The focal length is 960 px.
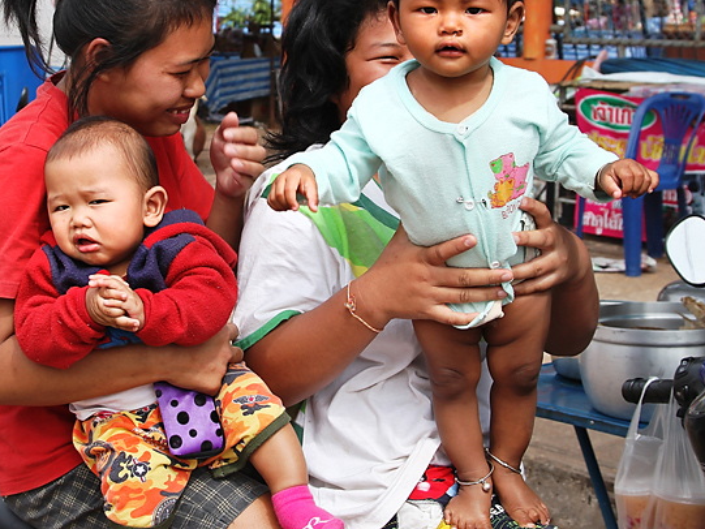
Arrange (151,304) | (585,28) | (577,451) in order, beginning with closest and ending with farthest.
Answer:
(151,304)
(577,451)
(585,28)

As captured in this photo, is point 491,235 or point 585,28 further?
point 585,28

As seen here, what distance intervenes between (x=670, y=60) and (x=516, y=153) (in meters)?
7.58

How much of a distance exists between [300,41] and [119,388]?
2.93 feet

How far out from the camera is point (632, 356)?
2.22m

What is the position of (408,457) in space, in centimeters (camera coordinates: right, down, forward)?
(10, 35, 175)

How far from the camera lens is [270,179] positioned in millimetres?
1899

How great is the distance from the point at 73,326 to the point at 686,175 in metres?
6.05

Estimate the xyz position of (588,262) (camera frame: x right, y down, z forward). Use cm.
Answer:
(47, 0, 190)

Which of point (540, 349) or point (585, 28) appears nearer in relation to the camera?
point (540, 349)

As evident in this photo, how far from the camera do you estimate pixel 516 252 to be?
1818 mm

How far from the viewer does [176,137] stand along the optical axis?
2072 millimetres

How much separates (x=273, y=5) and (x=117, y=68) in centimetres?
1370

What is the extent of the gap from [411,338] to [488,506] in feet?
1.16

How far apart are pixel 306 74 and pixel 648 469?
1.17 meters

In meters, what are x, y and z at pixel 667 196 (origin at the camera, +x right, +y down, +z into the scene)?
(2.30, -0.50, 6.98)

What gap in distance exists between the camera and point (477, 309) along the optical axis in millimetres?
1741

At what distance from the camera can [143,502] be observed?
1.56 m

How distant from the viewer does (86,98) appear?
1.78 metres

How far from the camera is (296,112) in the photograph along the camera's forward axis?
2174 mm

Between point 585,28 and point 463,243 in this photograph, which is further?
point 585,28

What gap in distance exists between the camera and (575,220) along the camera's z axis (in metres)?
7.77

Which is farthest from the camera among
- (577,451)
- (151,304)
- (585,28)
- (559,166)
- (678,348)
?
(585,28)
